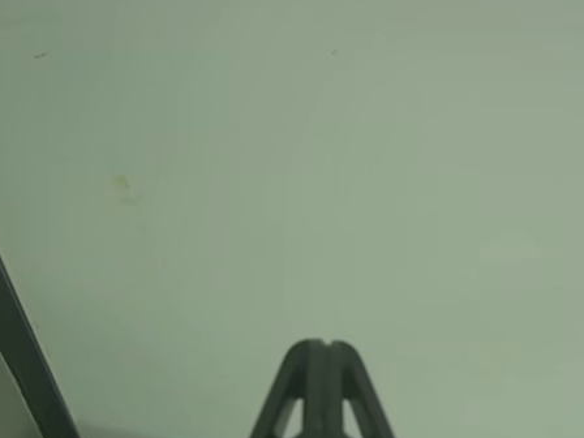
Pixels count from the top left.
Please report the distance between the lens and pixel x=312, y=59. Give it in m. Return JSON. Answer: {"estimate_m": 0.403}
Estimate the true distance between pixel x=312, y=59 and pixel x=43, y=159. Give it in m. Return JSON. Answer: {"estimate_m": 0.213}
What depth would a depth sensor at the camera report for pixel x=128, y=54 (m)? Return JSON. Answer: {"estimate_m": 0.435}
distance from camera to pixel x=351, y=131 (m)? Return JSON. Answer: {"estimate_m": 0.410}
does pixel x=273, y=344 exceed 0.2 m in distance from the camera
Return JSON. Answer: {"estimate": true}
